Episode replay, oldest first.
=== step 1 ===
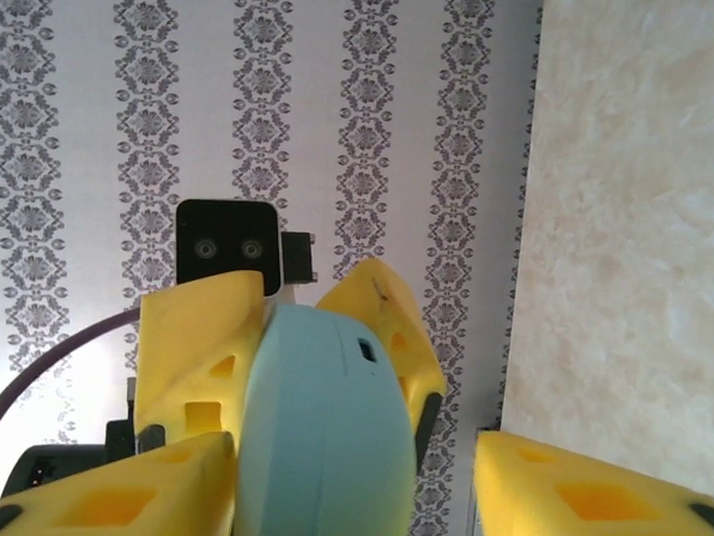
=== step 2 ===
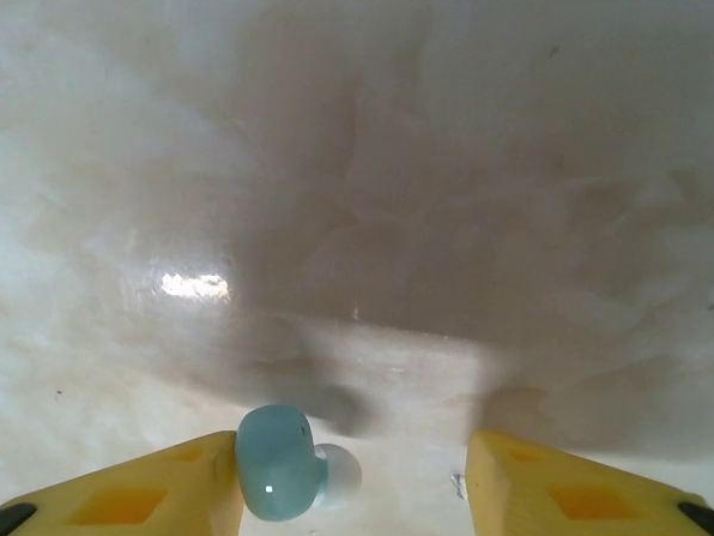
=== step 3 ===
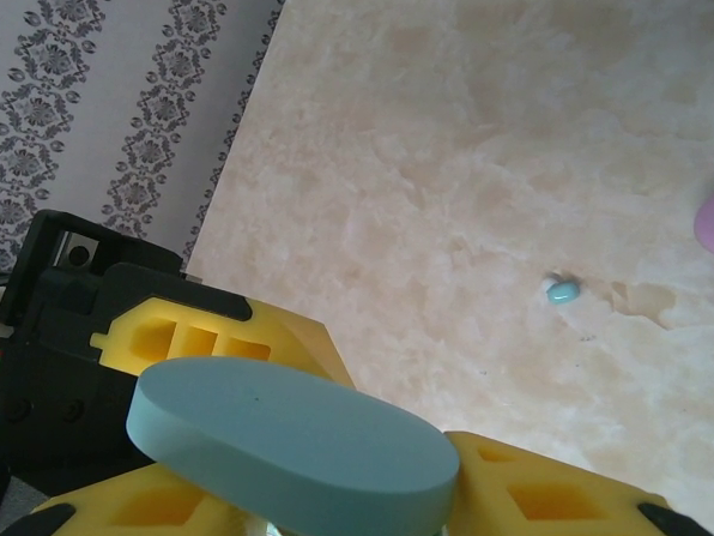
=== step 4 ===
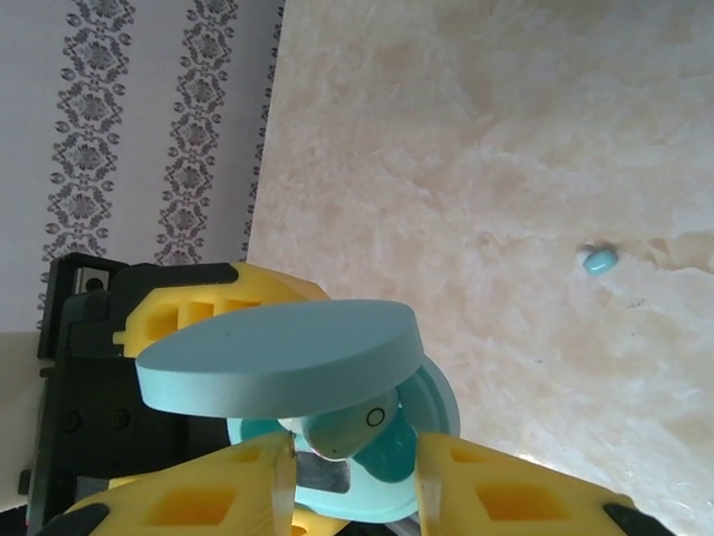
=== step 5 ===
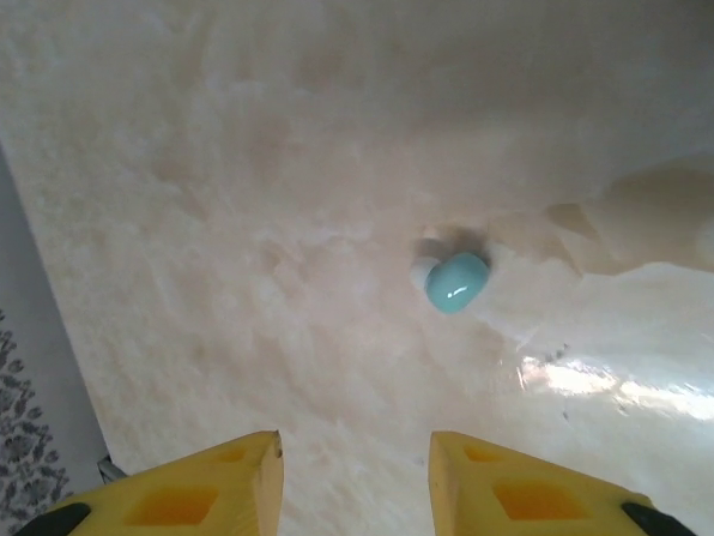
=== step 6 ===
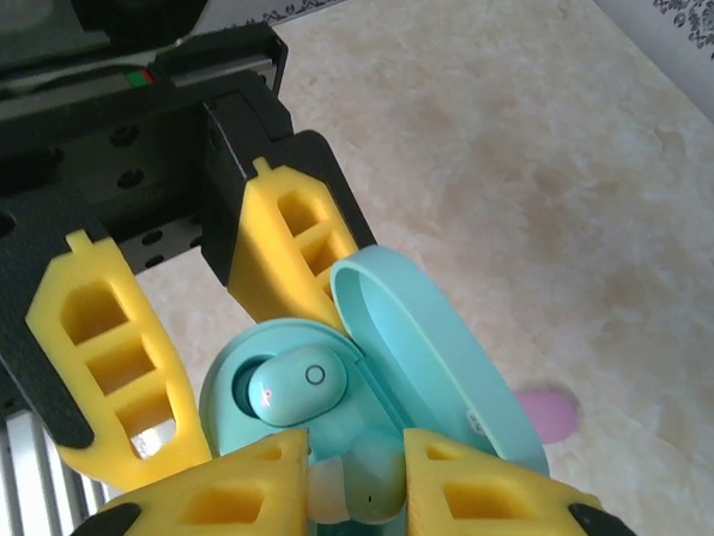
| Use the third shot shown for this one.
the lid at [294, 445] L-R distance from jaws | left by 10 mm |
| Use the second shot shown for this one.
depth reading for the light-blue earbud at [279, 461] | 85 mm |
